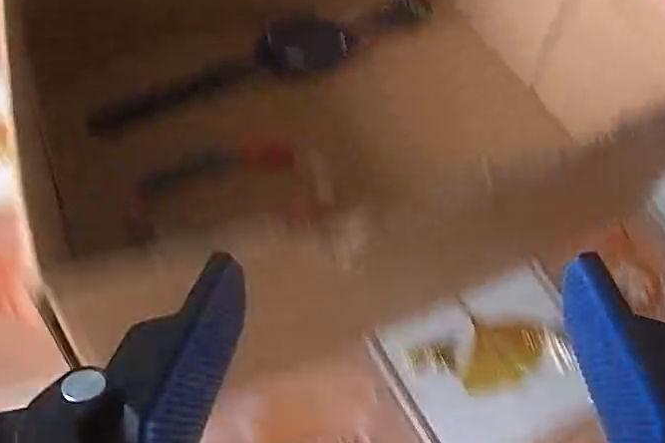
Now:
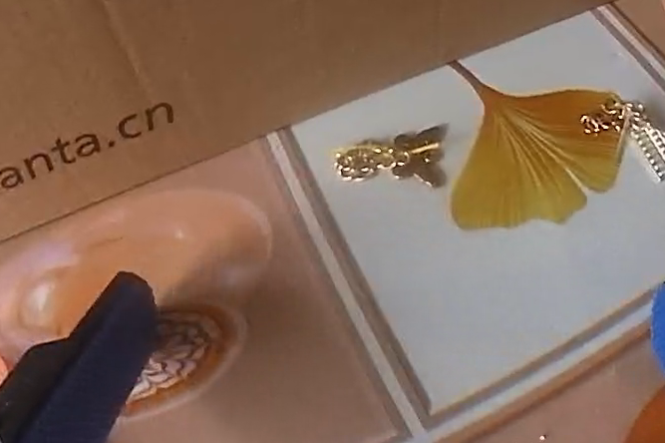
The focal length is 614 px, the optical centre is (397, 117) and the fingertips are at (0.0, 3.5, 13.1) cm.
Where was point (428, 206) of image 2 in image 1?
[452, 381]
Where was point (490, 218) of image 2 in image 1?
[481, 388]
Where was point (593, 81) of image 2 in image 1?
[528, 312]
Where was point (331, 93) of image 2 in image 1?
[393, 312]
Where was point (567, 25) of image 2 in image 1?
[515, 271]
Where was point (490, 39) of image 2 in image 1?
[475, 280]
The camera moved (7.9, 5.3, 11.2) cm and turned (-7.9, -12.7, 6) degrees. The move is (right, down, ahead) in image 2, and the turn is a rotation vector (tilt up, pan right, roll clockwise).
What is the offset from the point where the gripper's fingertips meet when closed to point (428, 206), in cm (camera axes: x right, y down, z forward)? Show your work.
Same point in image 1: (452, 381)
Lens distortion: large, but it has little effect on this depth
Without the rotation = (452, 381) rotated by (7.9, 12.7, -6) degrees = (612, 282)
Parallax in x = 612 − 428 = 184 px
Pixels from centre = 612 − 397 = 215 px
Depth = (focal length × move right − pixels from centre × move ahead) / parallax = (614 × 7.9 − 215 × 11.2) / 184 = (4850.6 − 2408) / 184 = 2442.6 / 184 = 13.3 cm
Right of the camera = (x − centre x) × depth / focal length = (428 − 397) × 13.3 / 614 = 0.7 cm
Down from the camera = (y − centre y) × depth / focal length = (206 − 117) × 13.3 / 614 = 1.9 cm
From the fingertips = (right, down, depth) − fingertips = (0.7, 1.9, 13.3) − (0.0, 3.5, 13.1) = (0.7, -1.6, 0.2) cm
If I closed now, would that point be between the fingertips? maybe
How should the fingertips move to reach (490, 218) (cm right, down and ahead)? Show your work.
Same point in image 1: (481, 388)
Lens distortion: too large to triangulate
Depth ≈ 12.4 cm
Right of the camera = (x − centre x) × depth / focal length = (490 − 397) × 12.4 / 614 = 1.9 cm
Down from the camera = (y − centre y) × depth / focal length = (218 − 117) × 12.4 / 614 = 2.0 cm
From the fingertips = (right, down, depth) − fingertips = (1.9, 2.0, 12.4) − (0.0, 3.5, 13.1) = (1.9, -1.5, -0.7) cm
If I closed now, would that point be between the fingertips? maybe
